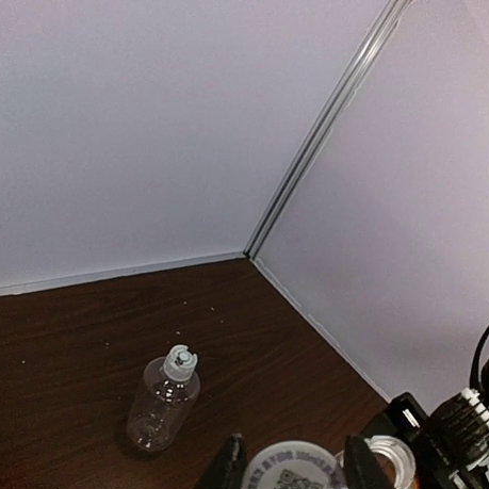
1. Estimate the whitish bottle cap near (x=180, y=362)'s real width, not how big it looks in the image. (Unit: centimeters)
My estimate is 3.2 cm.
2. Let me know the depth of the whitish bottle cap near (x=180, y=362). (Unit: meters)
It's roughly 0.353 m from the lens.
